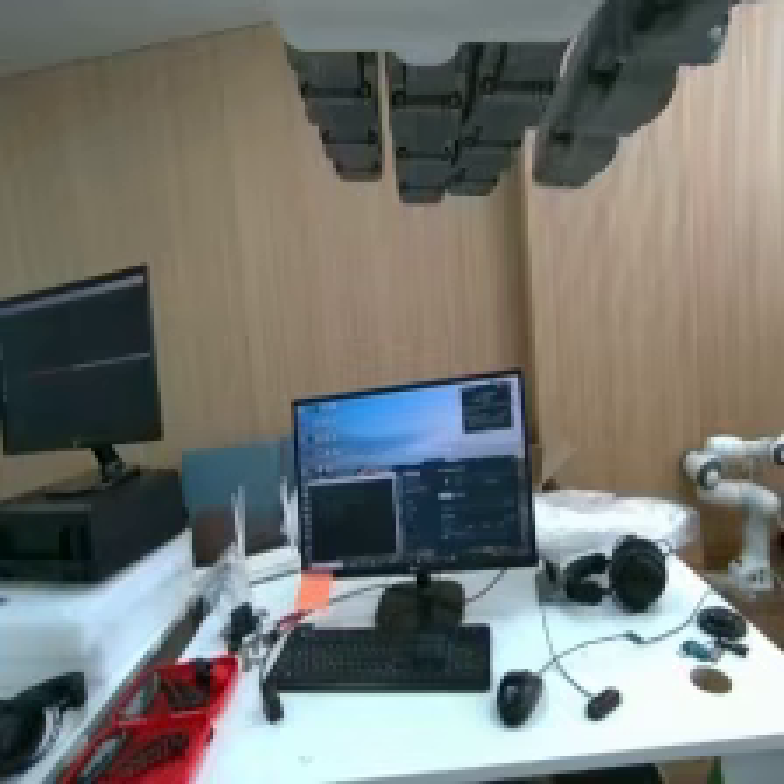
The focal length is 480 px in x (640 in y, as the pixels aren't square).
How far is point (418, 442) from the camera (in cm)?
109.6
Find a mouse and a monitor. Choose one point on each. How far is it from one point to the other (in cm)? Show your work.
Mouse: at (519, 698), depth ≈ 78.2 cm
Monitor: at (421, 481), depth ≈ 109.1 cm
Offset across the image ≈ 26.8 cm
Depth offset = 109.1 - 78.2 = 30.9 cm
Distance = √(offset across the image² + depth offset²) = √(26.8² + 30.9²) = 40.9 cm
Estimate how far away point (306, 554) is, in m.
1.141
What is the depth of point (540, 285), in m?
2.498
